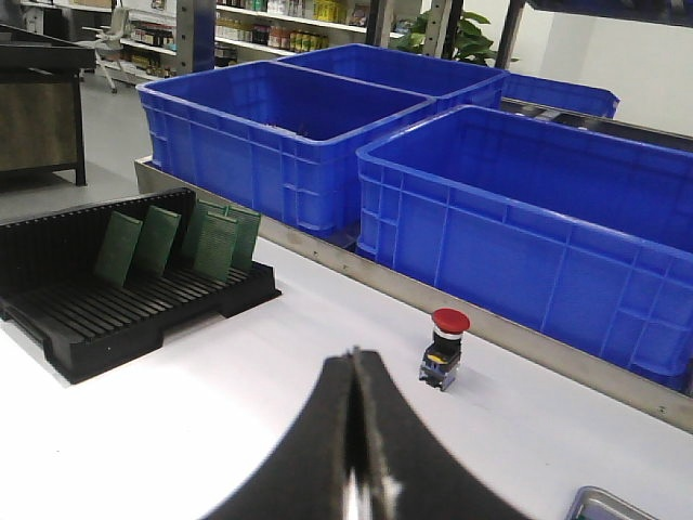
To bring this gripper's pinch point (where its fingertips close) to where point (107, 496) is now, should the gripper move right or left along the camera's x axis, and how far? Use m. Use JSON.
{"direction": "left", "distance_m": 0.172}

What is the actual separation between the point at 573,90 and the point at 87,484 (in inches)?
82.67

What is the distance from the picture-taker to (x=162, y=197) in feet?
2.285

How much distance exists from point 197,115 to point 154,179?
0.672 feet

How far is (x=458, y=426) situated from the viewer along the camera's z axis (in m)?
0.503

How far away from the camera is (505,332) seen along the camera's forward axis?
0.634 m

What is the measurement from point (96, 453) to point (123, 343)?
12.1cm

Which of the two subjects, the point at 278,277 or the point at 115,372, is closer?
the point at 115,372

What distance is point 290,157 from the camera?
0.756 m

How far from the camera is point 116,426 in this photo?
0.449 meters

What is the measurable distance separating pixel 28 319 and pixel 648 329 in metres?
0.617

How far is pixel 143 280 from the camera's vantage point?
621 millimetres

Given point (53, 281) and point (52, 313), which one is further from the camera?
point (53, 281)

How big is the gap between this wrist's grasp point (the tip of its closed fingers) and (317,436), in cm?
3.6

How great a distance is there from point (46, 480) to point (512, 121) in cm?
76.8

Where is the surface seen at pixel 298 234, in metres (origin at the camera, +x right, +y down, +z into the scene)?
(-0.068, -0.020, 0.801)

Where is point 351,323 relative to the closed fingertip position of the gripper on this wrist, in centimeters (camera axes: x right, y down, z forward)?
(0.7, 6.0, 52.8)

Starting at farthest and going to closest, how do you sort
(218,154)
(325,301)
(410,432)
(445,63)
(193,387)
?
(445,63) > (218,154) > (325,301) > (193,387) > (410,432)

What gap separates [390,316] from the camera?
0.670 metres

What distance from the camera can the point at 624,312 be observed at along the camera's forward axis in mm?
549

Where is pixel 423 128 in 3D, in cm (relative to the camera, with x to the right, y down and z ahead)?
(12.1, -17.9, 80.3)

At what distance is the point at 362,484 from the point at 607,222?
32.73 inches

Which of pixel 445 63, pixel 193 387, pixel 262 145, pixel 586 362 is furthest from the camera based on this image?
pixel 445 63

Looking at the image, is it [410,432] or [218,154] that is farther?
[218,154]

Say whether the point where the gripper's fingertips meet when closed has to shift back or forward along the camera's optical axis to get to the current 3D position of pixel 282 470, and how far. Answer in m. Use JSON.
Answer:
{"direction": "back", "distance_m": 0.044}

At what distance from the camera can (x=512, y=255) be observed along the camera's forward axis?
1.981 feet

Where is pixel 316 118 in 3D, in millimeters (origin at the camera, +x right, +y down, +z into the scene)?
(-55, -266, 1101)
